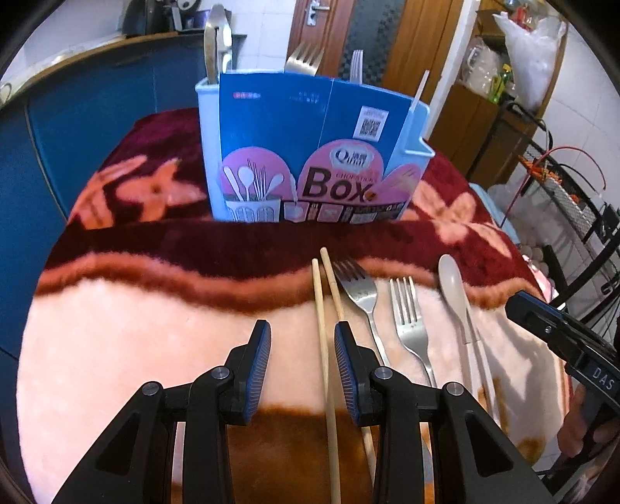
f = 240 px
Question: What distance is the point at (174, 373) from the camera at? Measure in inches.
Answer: 4.4 inches.

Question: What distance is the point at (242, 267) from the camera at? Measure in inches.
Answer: 6.2 inches.

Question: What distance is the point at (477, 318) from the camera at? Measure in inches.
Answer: 6.4 inches.

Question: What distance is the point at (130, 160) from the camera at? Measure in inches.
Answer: 8.8 inches.

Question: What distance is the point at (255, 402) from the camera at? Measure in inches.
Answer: 3.0 inches.

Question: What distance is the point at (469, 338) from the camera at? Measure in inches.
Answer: 5.9 inches.

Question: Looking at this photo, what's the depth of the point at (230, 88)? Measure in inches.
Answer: 4.1 inches.

